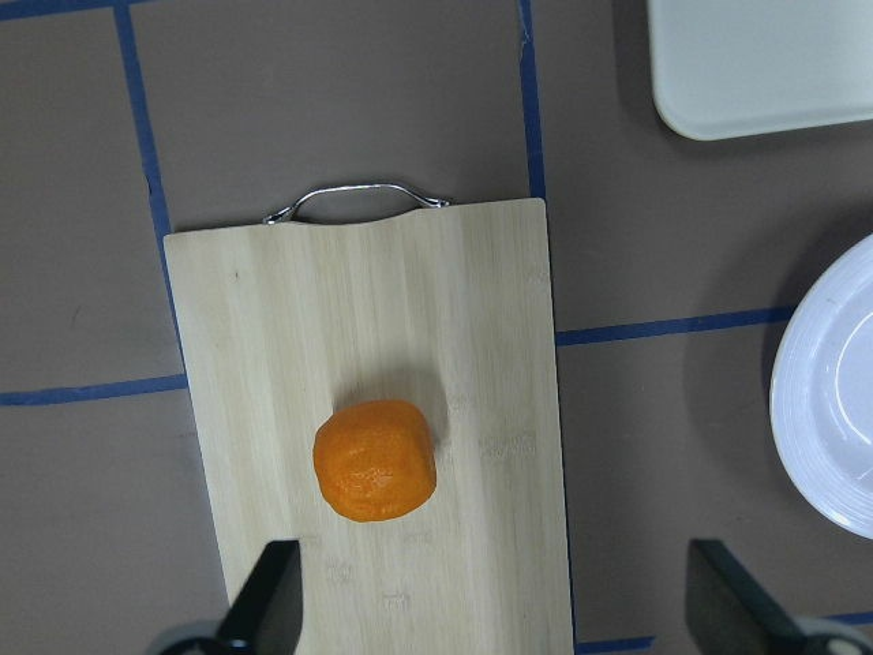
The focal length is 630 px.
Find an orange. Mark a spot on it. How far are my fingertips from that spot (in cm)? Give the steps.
Where the fingertips would meet: pixel (489, 557), depth: about 16.0 cm
Orange: pixel (374, 446), depth: about 35.8 cm
Forward = object depth - fingertip depth = 35.8 - 16.0 = 19.8 cm
Right of the fingertips: about -5.0 cm
Down from the fingertips: about 0.9 cm
Straight-line distance = sqrt(forward^2 + right^2 + down^2) = sqrt(19.8^2 + (-5.0)^2 + 0.9^2) = 20.4 cm
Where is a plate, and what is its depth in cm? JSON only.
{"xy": [823, 371], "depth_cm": 40.2}
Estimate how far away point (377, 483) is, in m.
0.36
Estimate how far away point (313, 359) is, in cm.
41.5
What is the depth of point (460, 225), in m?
0.40
